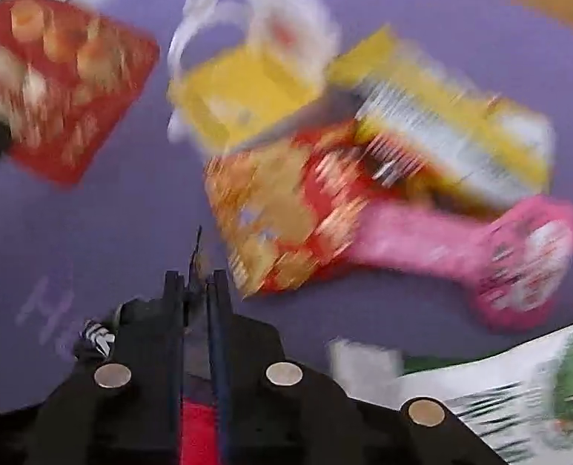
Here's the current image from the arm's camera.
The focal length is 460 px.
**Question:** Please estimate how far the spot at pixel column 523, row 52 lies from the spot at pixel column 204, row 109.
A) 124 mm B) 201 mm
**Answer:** B

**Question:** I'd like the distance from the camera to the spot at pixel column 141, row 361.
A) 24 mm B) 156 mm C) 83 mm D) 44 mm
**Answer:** C

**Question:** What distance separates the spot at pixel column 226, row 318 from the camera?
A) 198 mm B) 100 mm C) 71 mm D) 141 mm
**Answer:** B

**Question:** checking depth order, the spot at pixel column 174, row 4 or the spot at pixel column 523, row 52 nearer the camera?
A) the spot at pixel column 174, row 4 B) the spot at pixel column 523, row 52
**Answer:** B

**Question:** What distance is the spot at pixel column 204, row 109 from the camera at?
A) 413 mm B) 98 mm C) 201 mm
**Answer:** C

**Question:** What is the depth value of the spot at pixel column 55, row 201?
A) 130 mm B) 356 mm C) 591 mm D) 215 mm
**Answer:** D

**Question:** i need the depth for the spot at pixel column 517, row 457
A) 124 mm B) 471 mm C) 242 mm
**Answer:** A

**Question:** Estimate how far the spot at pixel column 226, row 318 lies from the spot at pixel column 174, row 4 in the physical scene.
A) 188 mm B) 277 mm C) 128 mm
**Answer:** B

